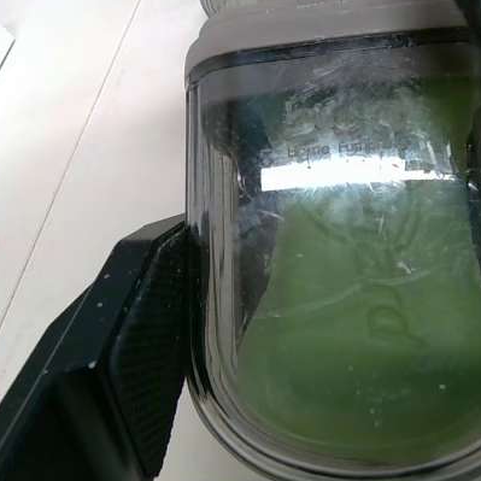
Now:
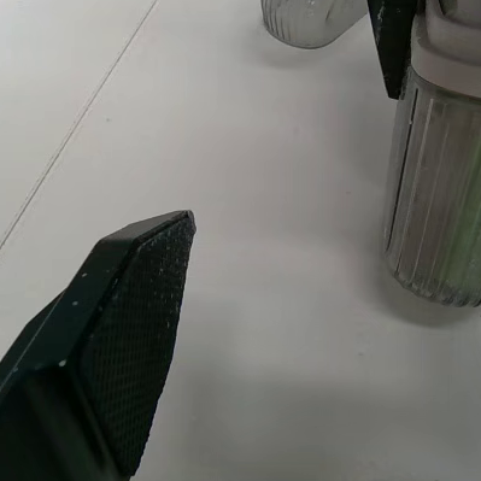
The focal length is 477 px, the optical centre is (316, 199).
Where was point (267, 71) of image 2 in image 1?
hidden
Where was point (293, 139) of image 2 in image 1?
hidden
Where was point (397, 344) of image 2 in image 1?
hidden
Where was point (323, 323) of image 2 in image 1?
hidden
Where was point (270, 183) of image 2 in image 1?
hidden
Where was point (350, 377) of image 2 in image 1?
hidden
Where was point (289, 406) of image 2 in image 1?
hidden
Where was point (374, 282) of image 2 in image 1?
hidden
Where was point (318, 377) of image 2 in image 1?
hidden
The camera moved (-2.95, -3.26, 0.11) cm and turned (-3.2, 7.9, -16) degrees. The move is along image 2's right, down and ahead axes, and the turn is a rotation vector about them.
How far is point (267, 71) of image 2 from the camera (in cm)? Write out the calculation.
In image 1: hidden, so can't triangulate
Depth by eye ≈ 19.8 cm
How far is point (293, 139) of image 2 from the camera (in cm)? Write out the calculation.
In image 1: hidden, so can't triangulate
Depth by eye ≈ 17.3 cm
